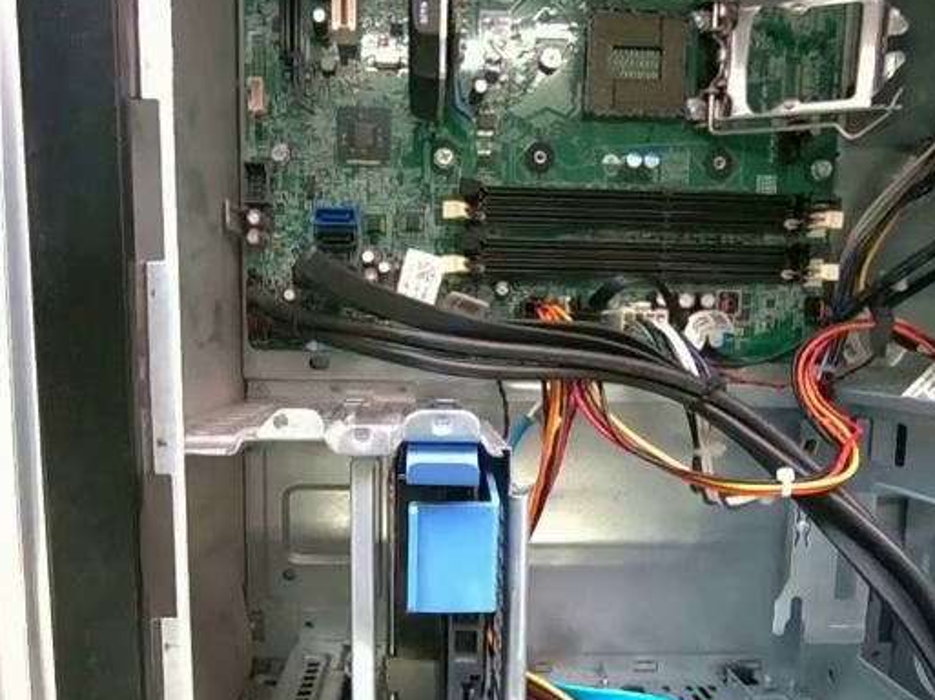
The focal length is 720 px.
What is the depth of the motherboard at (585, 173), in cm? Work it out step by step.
True size ~ 24.2 cm
Edge pixels: (245, 171), (834, 175)
Size in the image = sqrt((834 - 245)**2 + (175 - 171)**2) = 589 px
Distance = focal length * true size / size in the image = 720 * 24.2 / 589 = 29.6 cm
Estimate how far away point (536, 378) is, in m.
0.239
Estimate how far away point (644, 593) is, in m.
0.340
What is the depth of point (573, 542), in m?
0.335
